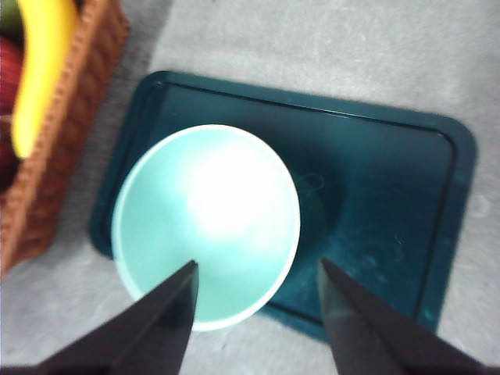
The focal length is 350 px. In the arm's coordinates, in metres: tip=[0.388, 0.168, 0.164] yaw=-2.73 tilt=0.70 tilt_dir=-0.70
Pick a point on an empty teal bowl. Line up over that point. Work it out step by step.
Empty teal bowl: at (207, 223)
Going straight down, the gripper lands at: (322, 274)
Gap right in the picture ~ -0.083 m
Gap up in the picture ~ 0.036 m
Picture right, in the arm's axes = (cos(yaw), sin(yaw)) = (cos(-2.73), sin(-2.73)) = (-0.916, -0.400)
Picture up, in the arm's axes = (-sin(yaw), cos(yaw)) = (0.400, -0.916)
Move = gap right * picture right + gap up * picture up = -0.083 * (-0.916, -0.400) + 0.036 * (0.400, -0.916) = (0.090, 0.000) m
Goal = tip + move = (0.388, 0.168) + (0.090, 0.000) = (0.478, 0.168) m
Distance to move = sqrt(0.090**2 + 0.000**2) = 0.090 m
Already lined up (within 0.02 m)? 0.090 >= 0.02, so no
